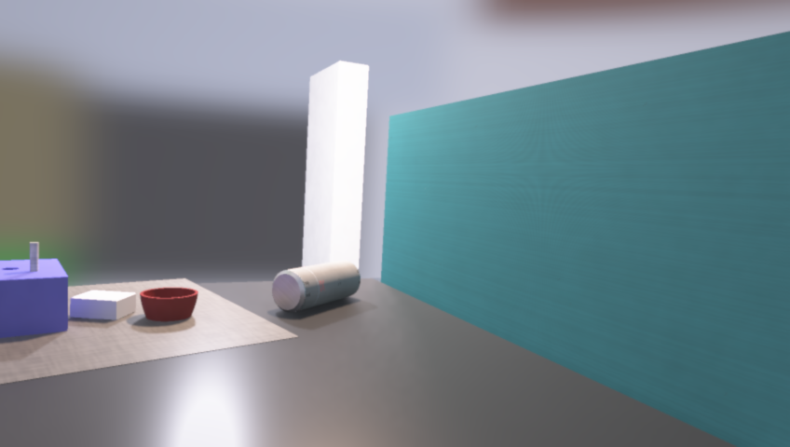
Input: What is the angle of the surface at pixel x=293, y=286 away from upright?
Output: 1 deg.
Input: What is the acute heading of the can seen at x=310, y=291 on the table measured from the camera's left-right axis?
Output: 61 deg.
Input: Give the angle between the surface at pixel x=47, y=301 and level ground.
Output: 90 deg.
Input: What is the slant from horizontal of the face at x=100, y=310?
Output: 90 deg.
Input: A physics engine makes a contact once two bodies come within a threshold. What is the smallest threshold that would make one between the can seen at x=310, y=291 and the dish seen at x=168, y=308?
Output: 88 millimetres.
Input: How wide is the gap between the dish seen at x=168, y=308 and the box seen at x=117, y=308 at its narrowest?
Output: 14 millimetres.
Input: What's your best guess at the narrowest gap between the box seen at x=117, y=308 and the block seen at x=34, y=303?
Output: 7 millimetres.
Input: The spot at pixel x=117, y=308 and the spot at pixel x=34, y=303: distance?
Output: 83 millimetres.
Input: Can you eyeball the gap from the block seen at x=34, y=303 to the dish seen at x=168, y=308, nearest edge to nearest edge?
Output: 71 millimetres.
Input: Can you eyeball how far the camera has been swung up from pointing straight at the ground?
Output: 86 deg.
